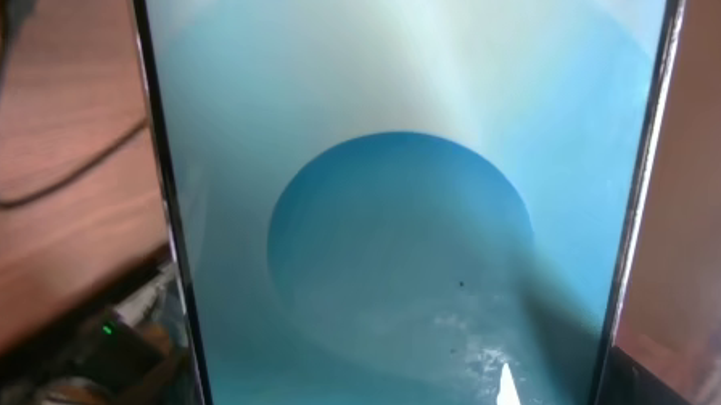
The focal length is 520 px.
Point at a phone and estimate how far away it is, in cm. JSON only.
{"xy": [406, 73], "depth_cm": 6.9}
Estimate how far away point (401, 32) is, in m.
0.067
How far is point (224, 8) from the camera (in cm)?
6.6
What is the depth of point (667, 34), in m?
0.067
